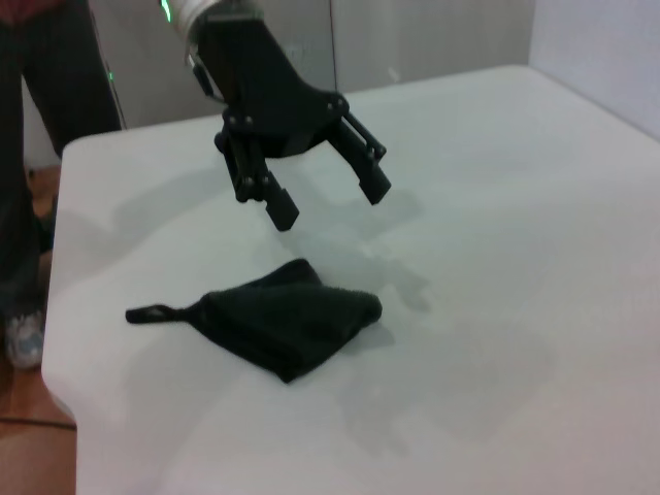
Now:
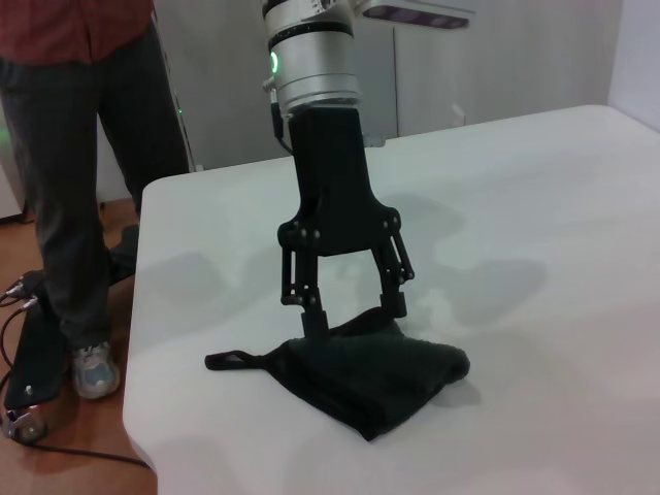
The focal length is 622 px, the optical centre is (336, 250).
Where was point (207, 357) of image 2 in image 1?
[128, 311]
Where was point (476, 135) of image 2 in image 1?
[402, 94]
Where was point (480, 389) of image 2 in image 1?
[393, 332]
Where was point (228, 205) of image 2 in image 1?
[152, 163]
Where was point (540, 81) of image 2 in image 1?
[472, 43]
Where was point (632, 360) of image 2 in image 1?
[534, 301]
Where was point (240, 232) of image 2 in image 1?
[165, 190]
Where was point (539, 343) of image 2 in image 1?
[451, 289]
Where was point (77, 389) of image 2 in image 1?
[11, 358]
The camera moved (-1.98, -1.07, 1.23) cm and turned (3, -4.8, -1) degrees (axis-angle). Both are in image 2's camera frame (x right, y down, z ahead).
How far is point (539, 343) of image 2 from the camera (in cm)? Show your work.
Same point in image 1: (451, 289)
Lens distortion: small
Without the rotation = (451, 289) rotated by (-3, 4.8, 1) degrees = (506, 325)
Disparity in x = 506 − 539 = -33 px
Pixels from centre = 506 − 336 = 170 px
Depth = (focal length × move right − pixels from centre × move ahead) ÷ disparity = (622 × (-1.98) − 170 × 1.23) ÷ (-33) = (-1231.56 − 209.1) ÷ (-33) = -1440.66 ÷ (-33) = 43.7 cm
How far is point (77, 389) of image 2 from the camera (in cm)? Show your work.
Same point in image 1: (11, 358)
Lens distortion: small
Without the rotation = (11, 358) rotated by (-3, 4.8, 1) degrees = (70, 382)
Disparity in x = 70 − 77 = -7 px, too small to triangulate
Depth by eye ≈ 142.1 cm
